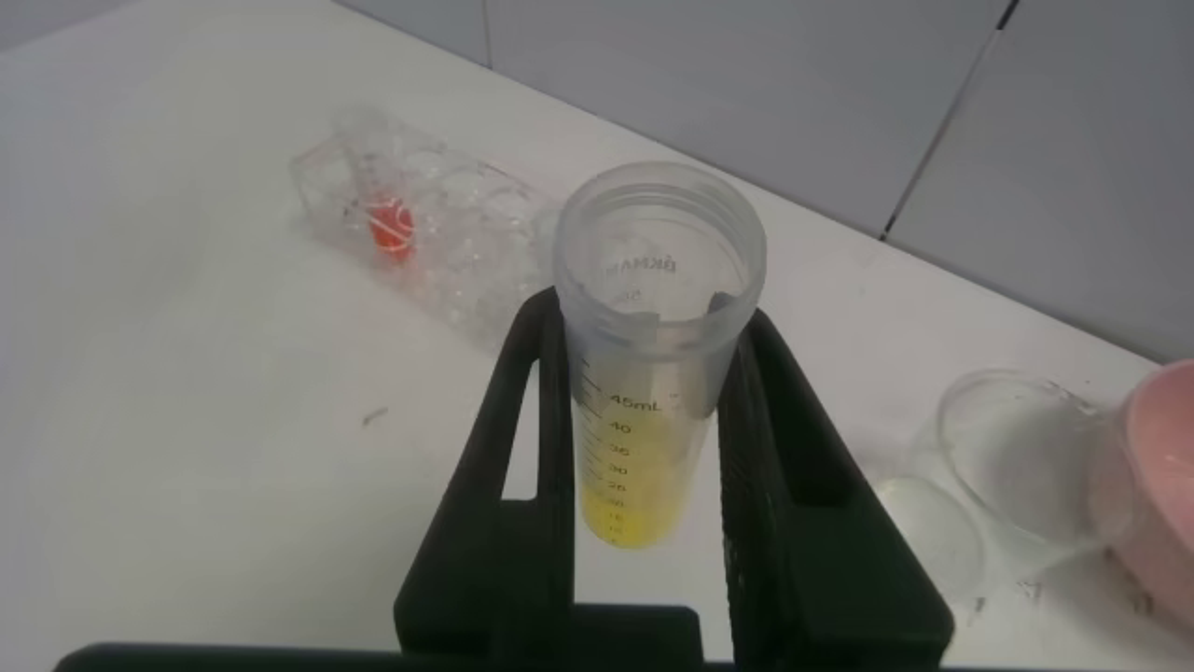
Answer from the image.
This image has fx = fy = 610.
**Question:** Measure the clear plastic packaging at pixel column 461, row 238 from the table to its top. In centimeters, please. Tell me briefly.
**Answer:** I'd say 11.8 cm.

